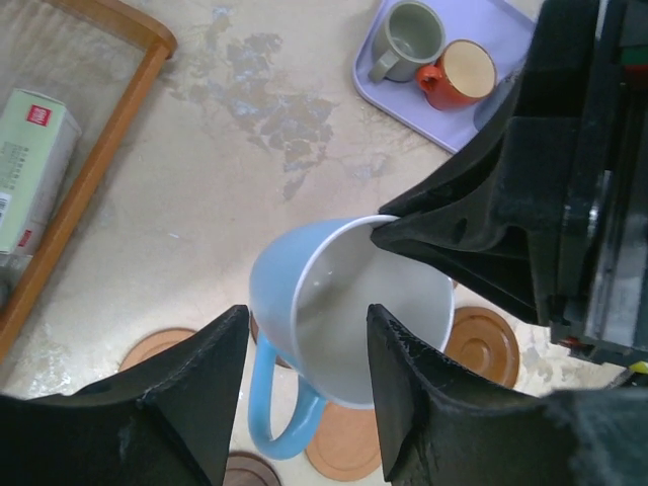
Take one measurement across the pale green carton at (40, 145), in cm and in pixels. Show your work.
Real span ≈ 10.6 cm
Opposite edges: (40, 94), (40, 240)
Span in the image = 240 − 94 = 146 px
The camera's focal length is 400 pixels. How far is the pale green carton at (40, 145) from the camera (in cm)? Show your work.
Depth = focal length × real span ÷ span in the image = 400 × 10.6 ÷ 146 = 29.0 cm
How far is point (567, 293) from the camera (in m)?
0.097
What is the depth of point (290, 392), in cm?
36.0
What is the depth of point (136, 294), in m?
0.332
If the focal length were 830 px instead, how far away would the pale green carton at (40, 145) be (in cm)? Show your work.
Depth = focal length × real span ÷ span in the image = 830 × 10.6 ÷ 146 = 60.3 cm
